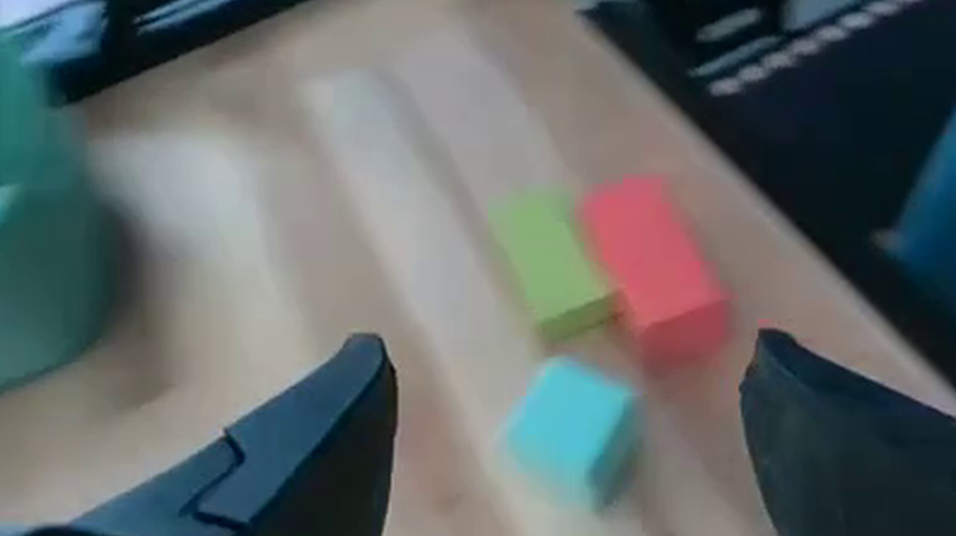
The red bar at (648,269) width (inches)?

about 1.3 inches

closer one? the green bar at (546,261) / the light blue cube

the light blue cube

How long is the red bar at (648,269) from one end to the other (inches)?

about 2.8 inches

